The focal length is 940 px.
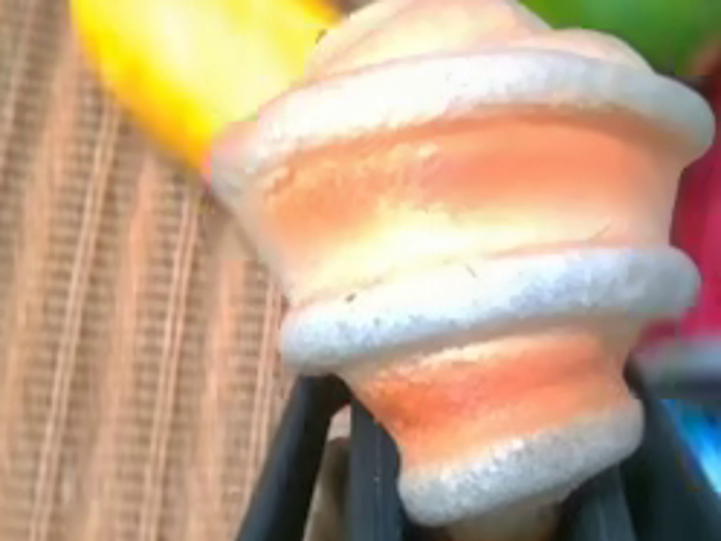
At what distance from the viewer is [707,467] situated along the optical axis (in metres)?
0.232

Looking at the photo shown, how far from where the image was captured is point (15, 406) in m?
0.263

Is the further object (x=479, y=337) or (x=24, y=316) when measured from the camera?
(x=24, y=316)

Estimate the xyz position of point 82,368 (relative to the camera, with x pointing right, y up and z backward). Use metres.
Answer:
(-0.079, -0.029, -0.269)

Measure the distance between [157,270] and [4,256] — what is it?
0.044 m

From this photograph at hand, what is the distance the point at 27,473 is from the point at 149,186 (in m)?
0.091

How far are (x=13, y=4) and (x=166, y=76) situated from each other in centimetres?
8.0

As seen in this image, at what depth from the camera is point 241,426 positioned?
0.270 m

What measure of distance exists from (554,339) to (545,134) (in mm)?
19

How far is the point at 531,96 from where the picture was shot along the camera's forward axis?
0.086 metres

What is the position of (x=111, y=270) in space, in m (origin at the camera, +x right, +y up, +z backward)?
(-0.072, -0.001, -0.278)

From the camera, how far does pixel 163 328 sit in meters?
0.275

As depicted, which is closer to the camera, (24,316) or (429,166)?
(429,166)

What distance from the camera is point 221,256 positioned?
285 millimetres

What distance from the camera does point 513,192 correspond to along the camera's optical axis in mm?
88

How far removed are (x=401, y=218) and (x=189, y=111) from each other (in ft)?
0.574

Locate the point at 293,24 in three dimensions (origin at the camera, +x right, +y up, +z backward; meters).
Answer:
(-0.017, 0.063, -0.251)

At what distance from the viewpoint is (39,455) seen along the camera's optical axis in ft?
0.852

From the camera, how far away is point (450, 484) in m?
0.087

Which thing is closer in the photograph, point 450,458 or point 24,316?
point 450,458

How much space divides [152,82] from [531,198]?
18.4 cm
